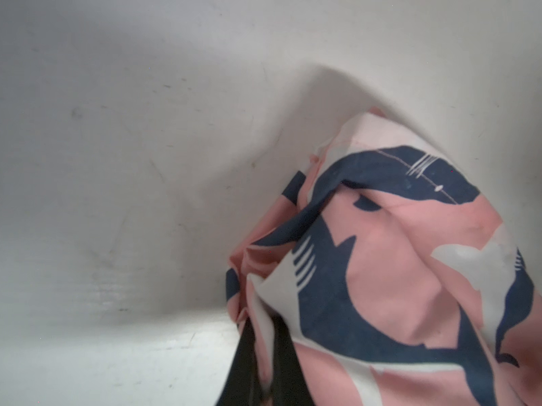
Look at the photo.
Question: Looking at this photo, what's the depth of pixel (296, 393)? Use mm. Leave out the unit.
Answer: 60

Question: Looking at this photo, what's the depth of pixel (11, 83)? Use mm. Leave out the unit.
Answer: 72

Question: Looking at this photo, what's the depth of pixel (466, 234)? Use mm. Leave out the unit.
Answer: 135

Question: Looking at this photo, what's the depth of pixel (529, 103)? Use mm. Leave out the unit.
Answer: 135

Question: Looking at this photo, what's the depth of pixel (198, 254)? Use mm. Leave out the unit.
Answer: 99

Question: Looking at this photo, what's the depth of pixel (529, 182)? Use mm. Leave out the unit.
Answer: 147

